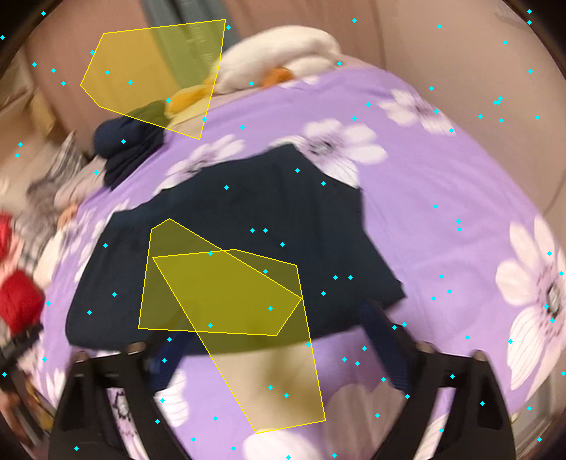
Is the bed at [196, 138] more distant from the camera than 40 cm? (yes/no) Yes
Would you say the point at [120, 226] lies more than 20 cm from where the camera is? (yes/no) Yes
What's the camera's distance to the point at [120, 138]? 51.7 cm
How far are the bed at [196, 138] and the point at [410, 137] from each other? 56.7 cm
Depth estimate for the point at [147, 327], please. 21.7 cm
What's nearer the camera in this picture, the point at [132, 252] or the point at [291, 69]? The point at [132, 252]
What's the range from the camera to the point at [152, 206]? 37.0 cm
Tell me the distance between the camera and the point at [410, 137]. 32.4 cm
